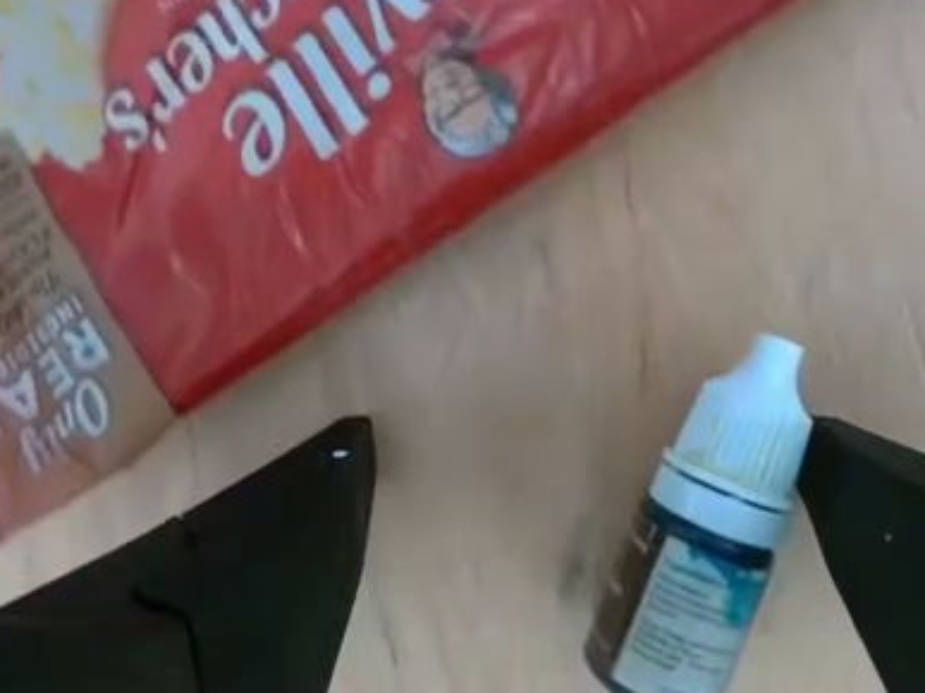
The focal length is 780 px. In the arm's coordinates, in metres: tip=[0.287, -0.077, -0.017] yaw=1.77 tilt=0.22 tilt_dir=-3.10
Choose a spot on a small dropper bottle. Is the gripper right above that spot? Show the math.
Small dropper bottle: at (703, 555)
Spot straight below the gripper: (586, 446)
Gap right in the picture ≈ 0.012 m
Gap up in the picture ≈ -0.008 m
Picture right, in the arm's axes = (cos(yaw), sin(yaw)) = (cos(1.77), sin(1.77)) = (-0.198, 0.980)
Picture up, in the arm's axes = (-sin(yaw), cos(yaw)) = (-0.980, -0.198)
Move = gap right × picture right + gap up × picture up = 0.012 × (-0.198, 0.980) + (-0.008) × (-0.980, -0.198) = (0.005, 0.013) m
Target = tip + move = (0.287, -0.077) + (0.005, 0.013) = (0.292, -0.064) m
Distance to move = √(0.005² + 0.013²) = 0.014 m
Lined up (within 0.02 m)? 0.014 < 0.02, so yes
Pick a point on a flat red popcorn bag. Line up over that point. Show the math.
Flat red popcorn bag: at (223, 89)
Spot straight below the gripper: (586, 446)
Gap right in the picture ≈ -0.041 m
Gap up in the picture ≈ 0.046 m
Picture right, in the arm's axes = (cos(yaw), sin(yaw)) = (cos(1.77), sin(1.77)) = (-0.198, 0.980)
Picture up, in the arm's axes = (-sin(yaw), cos(yaw)) = (-0.980, -0.198)
Move = gap right × picture right + gap up × picture up = -0.041 × (-0.198, 0.980) + 0.046 × (-0.980, -0.198) = (-0.037, -0.049) m
Target = tip + move = (0.287, -0.077) + (-0.037, -0.049) = (0.250, -0.126) m
Distance to move = √((-0.037)² + (-0.049)²) = 0.061 m
Lined up already (within 0.02 m)? 0.061 ≥ 0.02, so no
